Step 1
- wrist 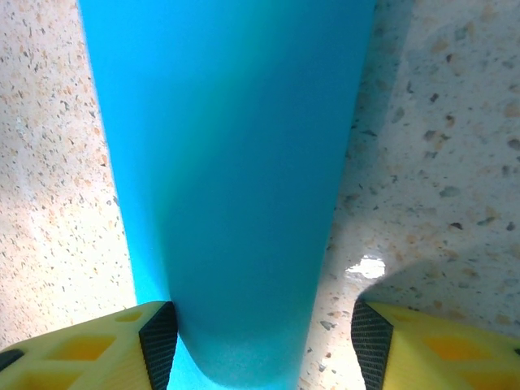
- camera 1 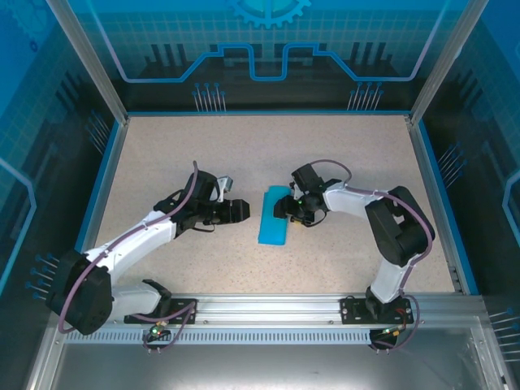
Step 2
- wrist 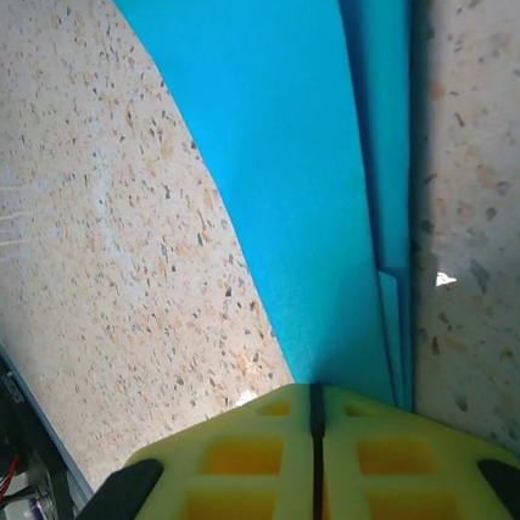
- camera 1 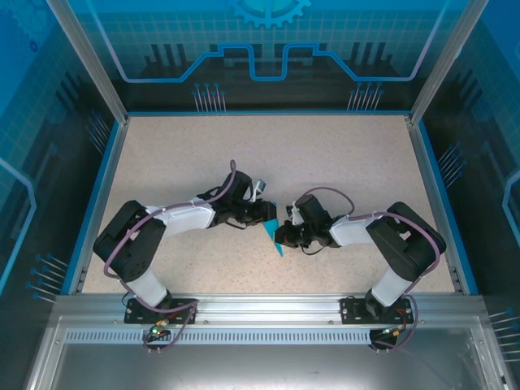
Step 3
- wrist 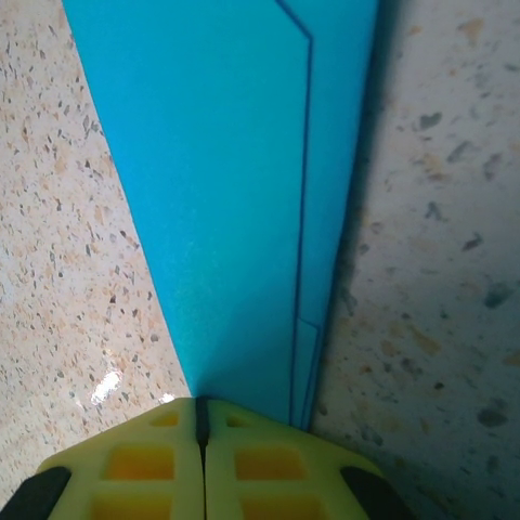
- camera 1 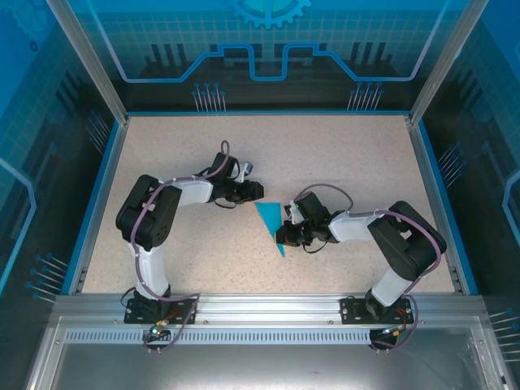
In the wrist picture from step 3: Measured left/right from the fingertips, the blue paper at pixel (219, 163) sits 2 mm right.
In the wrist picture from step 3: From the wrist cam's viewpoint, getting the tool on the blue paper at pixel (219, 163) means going up.
